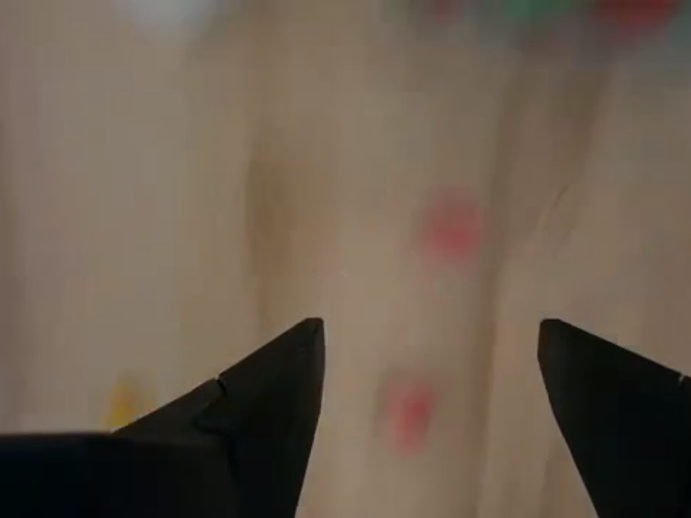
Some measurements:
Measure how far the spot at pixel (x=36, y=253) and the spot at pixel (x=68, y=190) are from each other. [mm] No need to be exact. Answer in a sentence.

The spot at pixel (x=68, y=190) lies at a distance from the spot at pixel (x=36, y=253) of about 36 mm.

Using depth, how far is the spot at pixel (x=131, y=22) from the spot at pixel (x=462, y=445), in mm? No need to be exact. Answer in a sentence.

As the crow flies, the spot at pixel (x=131, y=22) to the spot at pixel (x=462, y=445) is 293 mm.

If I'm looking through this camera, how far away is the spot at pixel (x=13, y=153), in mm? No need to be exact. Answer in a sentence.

Along the camera's viewing axis, the spot at pixel (x=13, y=153) is 233 mm out.

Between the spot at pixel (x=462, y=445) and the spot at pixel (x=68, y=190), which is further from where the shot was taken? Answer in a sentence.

When the spot at pixel (x=68, y=190) and the spot at pixel (x=462, y=445) are compared by camera distance, the farther is the spot at pixel (x=462, y=445).

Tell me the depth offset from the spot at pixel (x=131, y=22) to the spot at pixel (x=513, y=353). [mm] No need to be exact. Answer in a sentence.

Depth-wise, the spot at pixel (x=513, y=353) exceeds the spot at pixel (x=131, y=22) by 54 mm.

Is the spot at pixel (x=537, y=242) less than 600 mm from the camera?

Yes.

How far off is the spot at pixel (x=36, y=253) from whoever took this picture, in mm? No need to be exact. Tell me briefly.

The depth of the spot at pixel (x=36, y=253) is 243 mm.

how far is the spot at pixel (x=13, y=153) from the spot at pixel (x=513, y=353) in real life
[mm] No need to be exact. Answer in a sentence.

Measured in 3D, the distance from the spot at pixel (x=513, y=353) to the spot at pixel (x=13, y=153) is 284 mm.

